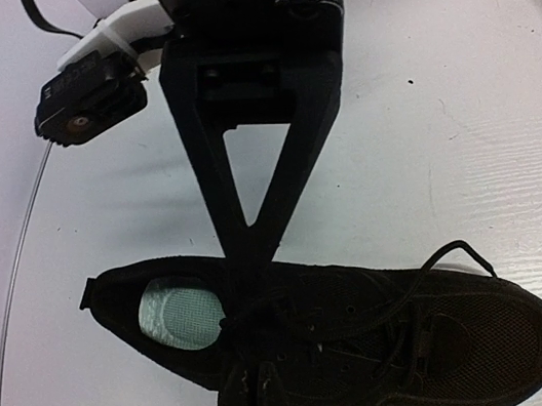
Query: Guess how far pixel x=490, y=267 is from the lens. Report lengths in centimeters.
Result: about 20.1 centimeters
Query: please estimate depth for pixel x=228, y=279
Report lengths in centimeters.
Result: about 17.6 centimeters
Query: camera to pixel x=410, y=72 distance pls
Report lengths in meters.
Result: about 0.279 meters
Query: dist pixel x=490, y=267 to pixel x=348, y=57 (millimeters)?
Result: about 225 millimeters
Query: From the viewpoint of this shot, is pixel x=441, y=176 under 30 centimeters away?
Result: yes
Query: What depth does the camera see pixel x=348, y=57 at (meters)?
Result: about 0.311 meters
